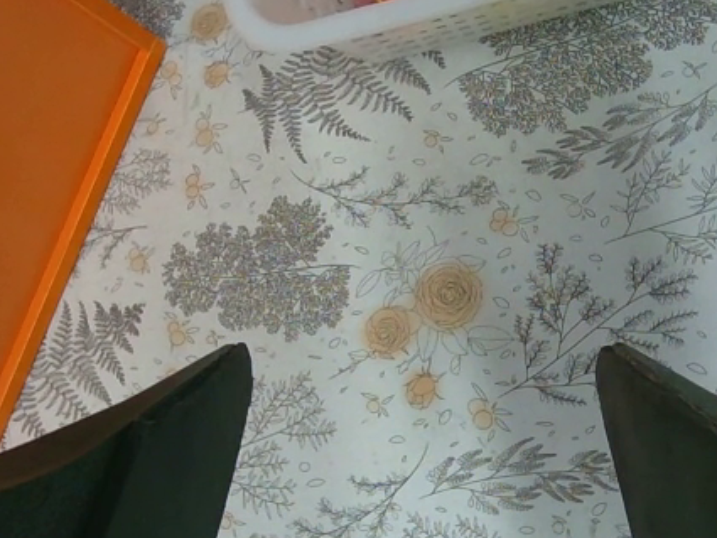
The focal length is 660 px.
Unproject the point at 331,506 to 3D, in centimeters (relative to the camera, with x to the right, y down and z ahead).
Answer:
(-1.5, 13.6, 38.0)

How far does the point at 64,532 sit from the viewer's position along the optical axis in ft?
0.250

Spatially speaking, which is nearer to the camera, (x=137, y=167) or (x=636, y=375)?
(x=636, y=375)

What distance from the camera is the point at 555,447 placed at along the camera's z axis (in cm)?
34.0

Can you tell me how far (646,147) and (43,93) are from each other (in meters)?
0.352

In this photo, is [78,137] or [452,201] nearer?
[452,201]

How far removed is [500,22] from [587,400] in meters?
0.211

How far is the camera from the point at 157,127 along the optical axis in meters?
0.464

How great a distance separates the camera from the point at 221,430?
0.131m

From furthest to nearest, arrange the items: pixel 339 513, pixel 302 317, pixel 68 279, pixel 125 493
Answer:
pixel 68 279 → pixel 302 317 → pixel 339 513 → pixel 125 493

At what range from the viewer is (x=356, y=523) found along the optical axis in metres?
0.373

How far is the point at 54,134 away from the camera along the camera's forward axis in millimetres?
431

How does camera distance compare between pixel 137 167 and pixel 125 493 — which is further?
pixel 137 167

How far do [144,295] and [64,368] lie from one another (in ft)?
0.250

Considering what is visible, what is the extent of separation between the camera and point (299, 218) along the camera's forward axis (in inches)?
16.34

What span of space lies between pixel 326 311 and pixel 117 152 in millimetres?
191

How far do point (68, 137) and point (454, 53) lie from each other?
251 mm

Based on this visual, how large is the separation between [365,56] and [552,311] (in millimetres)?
181

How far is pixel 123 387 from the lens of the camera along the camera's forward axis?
0.443m

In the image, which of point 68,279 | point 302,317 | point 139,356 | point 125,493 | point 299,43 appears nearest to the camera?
point 125,493

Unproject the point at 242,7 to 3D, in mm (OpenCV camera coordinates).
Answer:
(-55, -125, 323)

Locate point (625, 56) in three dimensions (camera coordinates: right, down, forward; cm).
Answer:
(14.9, -11.9, 35.6)

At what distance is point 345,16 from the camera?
11.92 inches
